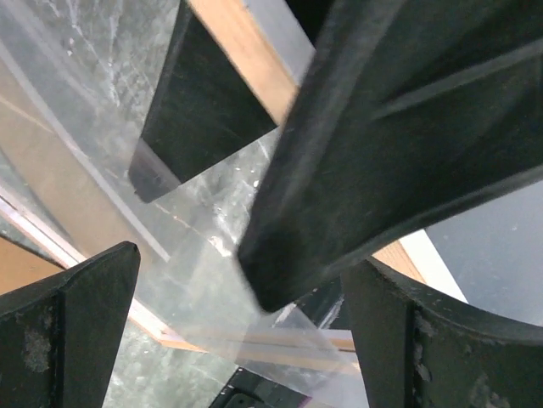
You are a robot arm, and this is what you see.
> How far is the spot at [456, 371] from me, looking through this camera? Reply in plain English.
Along the camera's viewing axis, the spot at [456, 371] is 2.6 inches out.
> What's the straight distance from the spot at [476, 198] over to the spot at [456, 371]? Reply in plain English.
In the real scene, the spot at [476, 198] and the spot at [456, 371] are separated by 1.2 inches, point to point.
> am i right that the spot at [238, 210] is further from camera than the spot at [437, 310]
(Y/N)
Y
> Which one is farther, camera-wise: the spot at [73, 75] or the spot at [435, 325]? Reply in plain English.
In this photo, of the spot at [73, 75] and the spot at [435, 325], the more distant one is the spot at [73, 75].
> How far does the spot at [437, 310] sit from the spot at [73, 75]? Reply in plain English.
The straight-line distance between the spot at [73, 75] and the spot at [437, 310] is 14.3 inches.
